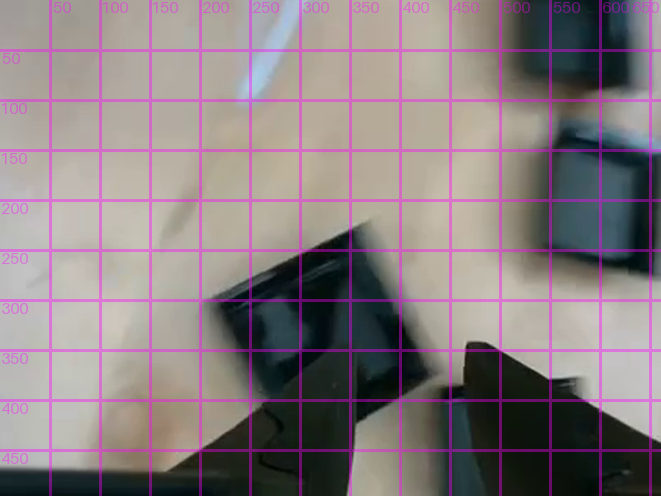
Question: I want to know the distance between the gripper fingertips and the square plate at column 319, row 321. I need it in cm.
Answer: The Euclidean distance from the gripper fingertips to the square plate at column 319, row 321 is 9.1 cm.

